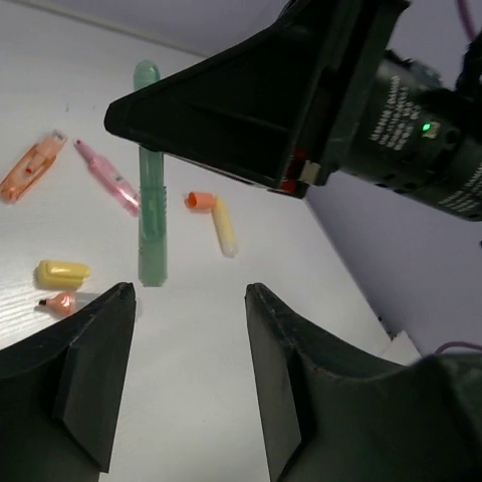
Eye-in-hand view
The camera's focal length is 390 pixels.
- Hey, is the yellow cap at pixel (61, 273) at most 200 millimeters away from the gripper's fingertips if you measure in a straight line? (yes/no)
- No.
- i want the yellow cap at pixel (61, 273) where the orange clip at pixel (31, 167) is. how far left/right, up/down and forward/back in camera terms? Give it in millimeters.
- Left 49 millimeters / up 108 millimeters / forward 47 millimeters.
